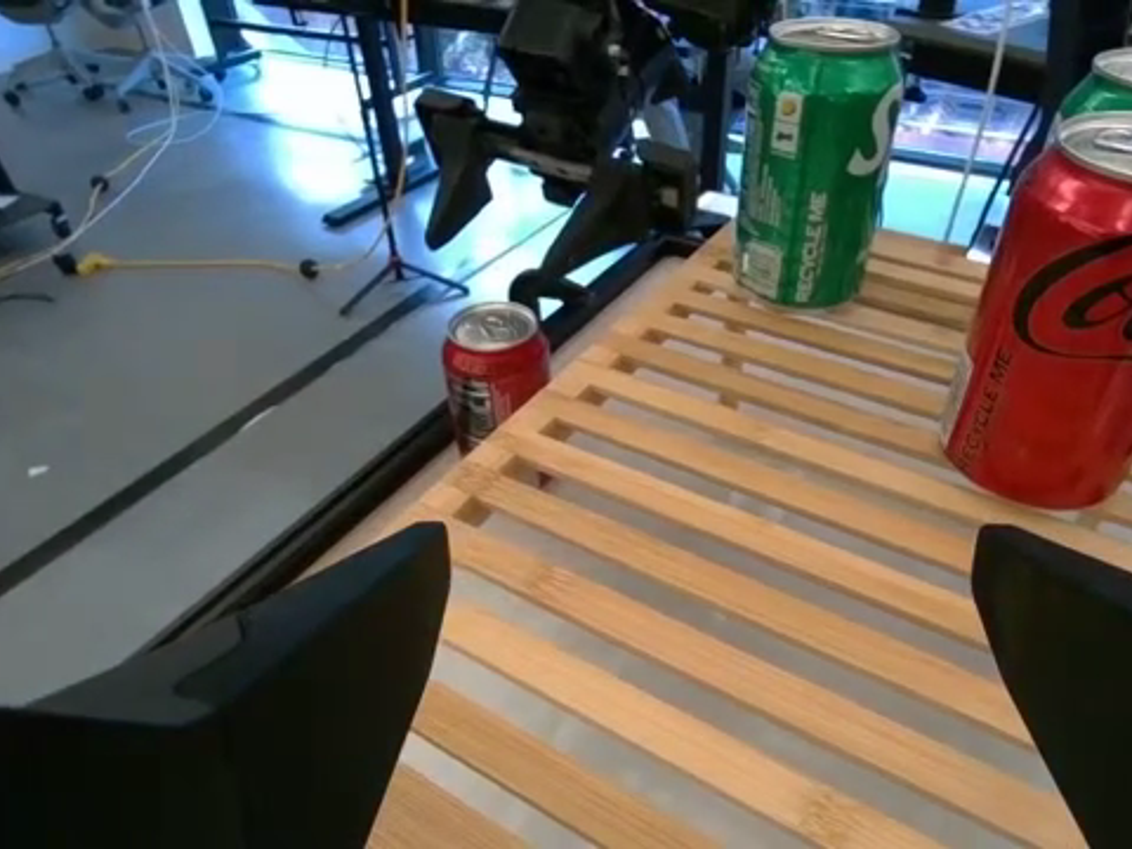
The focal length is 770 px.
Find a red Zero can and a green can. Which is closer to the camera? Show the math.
Red Zero can: at (1128, 246), depth ≈ 20.4 cm
Green can: at (826, 83), depth ≈ 30.9 cm
Comparison: 20.4 < 30.9
Closer to the camera: red Zero can
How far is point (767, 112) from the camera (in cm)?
32.5
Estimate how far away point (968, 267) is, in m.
0.415
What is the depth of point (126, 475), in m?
1.819
